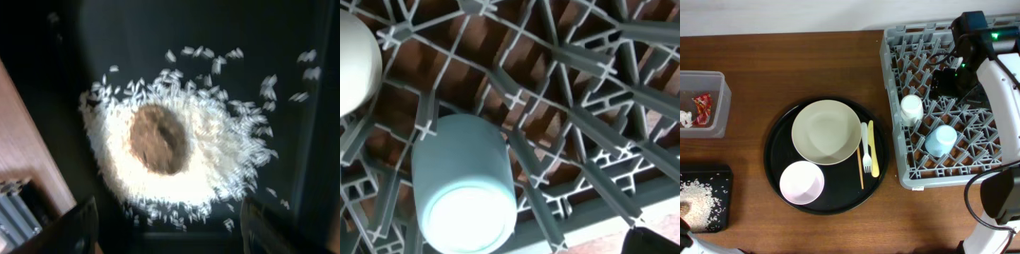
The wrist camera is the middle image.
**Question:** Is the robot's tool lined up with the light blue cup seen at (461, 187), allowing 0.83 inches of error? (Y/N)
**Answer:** N

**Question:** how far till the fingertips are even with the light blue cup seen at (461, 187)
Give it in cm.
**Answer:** About 9.0 centimetres

